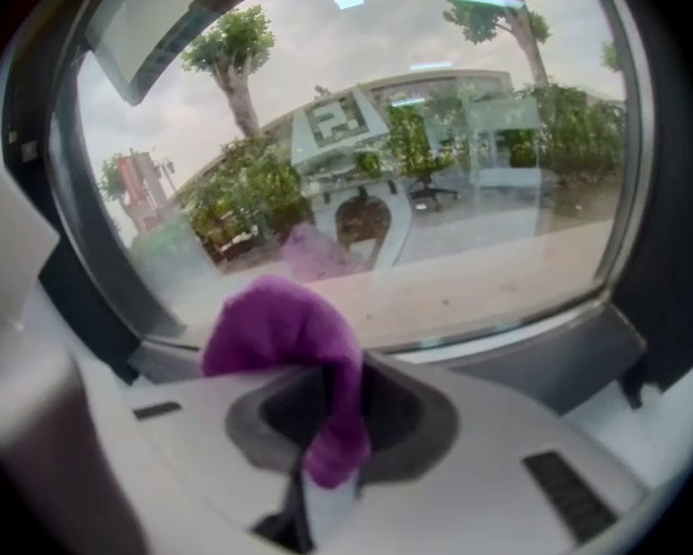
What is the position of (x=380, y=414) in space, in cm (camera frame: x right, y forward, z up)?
(1.8, 8.1, -7.3)

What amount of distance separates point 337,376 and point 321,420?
0.03 meters

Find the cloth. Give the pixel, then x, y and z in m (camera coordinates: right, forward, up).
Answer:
(282, 331), at (-0.038, 0.098, -0.032)

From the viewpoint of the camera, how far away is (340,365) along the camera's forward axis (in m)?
0.09

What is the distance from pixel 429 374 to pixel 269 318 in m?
0.09

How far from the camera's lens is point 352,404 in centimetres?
9.4

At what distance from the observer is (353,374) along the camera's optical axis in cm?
9.3

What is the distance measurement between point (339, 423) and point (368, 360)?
5.1 centimetres

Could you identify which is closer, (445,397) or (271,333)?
(445,397)

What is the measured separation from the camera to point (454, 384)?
61 millimetres

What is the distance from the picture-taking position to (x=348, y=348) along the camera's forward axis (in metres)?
0.09

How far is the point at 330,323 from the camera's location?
96mm

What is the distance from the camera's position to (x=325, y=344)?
9.3cm

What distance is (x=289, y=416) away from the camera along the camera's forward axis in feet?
0.22

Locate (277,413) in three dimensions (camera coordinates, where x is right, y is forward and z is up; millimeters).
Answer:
(-28, 61, -57)

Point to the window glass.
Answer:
[435,185]
